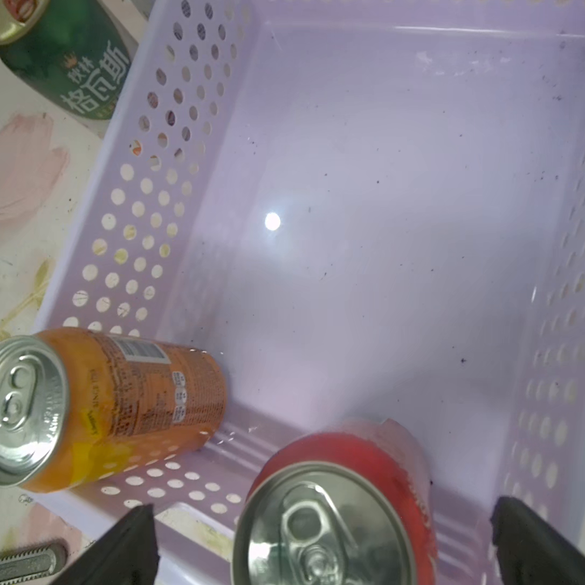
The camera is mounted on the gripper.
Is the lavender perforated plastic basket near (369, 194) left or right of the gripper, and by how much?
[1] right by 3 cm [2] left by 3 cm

1

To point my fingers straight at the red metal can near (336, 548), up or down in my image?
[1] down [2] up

1

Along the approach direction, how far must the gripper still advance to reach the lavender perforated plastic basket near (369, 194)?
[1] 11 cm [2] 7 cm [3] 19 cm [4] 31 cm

3

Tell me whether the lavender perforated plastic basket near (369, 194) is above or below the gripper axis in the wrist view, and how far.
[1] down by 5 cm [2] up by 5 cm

2

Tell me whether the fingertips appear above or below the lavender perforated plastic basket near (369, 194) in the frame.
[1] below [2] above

1

